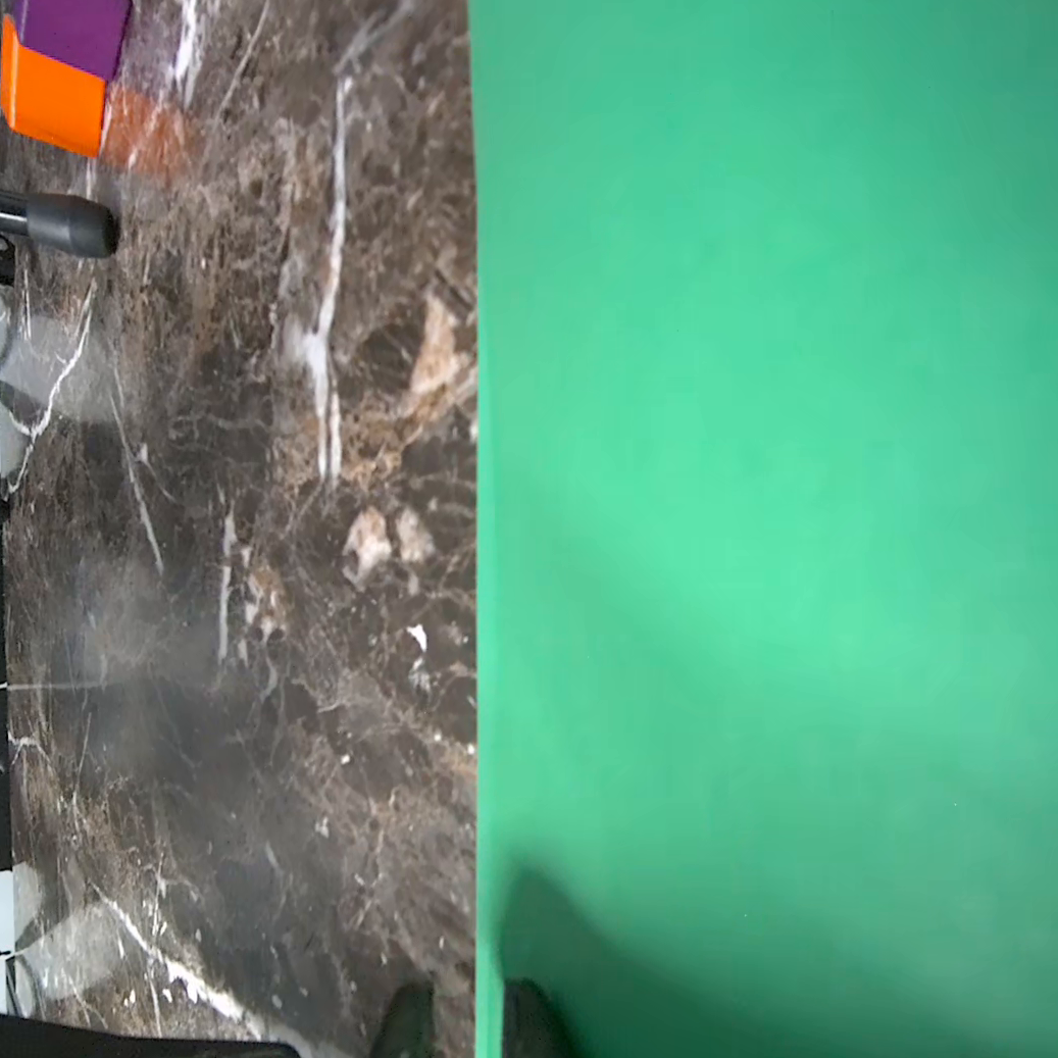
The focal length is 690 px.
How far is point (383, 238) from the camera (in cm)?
12.3
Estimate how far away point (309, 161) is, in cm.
14.1
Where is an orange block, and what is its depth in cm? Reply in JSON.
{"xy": [52, 98], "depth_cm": 24.0}
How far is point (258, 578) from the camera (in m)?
0.168
